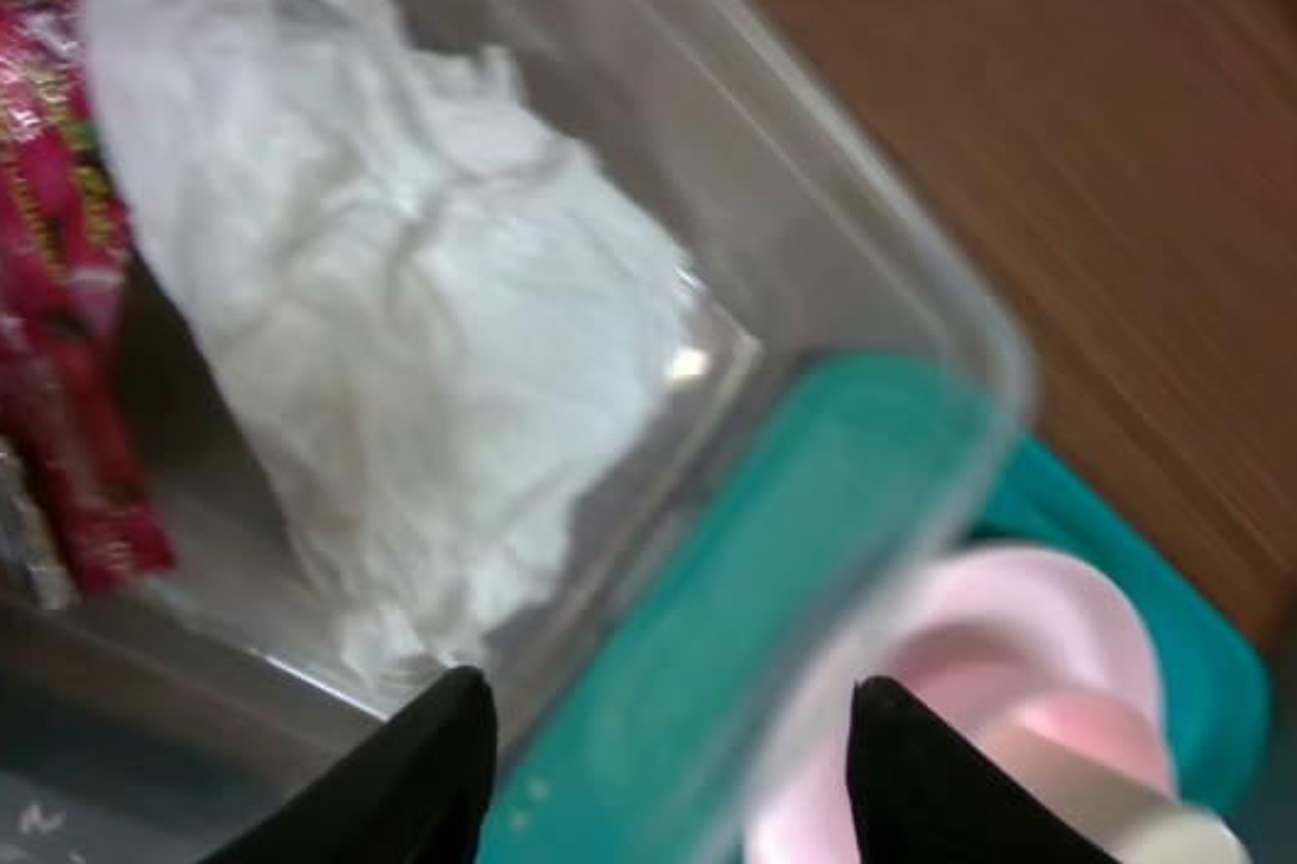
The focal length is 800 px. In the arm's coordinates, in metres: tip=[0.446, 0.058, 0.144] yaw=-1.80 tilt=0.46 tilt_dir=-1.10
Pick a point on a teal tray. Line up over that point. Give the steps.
Teal tray: at (1046, 510)
Going straight down, the gripper lands at: (502, 480)
Gap right in the picture ~ 0.212 m
Gap up in the picture ~ -0.033 m
Picture right, in the arm's axes = (cos(yaw), sin(yaw)) = (cos(-1.80), sin(-1.80)) = (-0.227, -0.974)
Picture up, in the arm's axes = (-sin(yaw), cos(yaw)) = (0.974, -0.227)
Move = gap right * picture right + gap up * picture up = 0.212 * (-0.227, -0.974) + (-0.033) * (0.974, -0.227) = (-0.080, -0.199) m
New position = tip + move = (0.446, 0.058) + (-0.080, -0.199) = (0.366, -0.141) m
Distance to move = sqrt((-0.080)**2 + (-0.199)**2) = 0.214 m
Lined up already (within 0.02 m)? 0.214 >= 0.02, so no
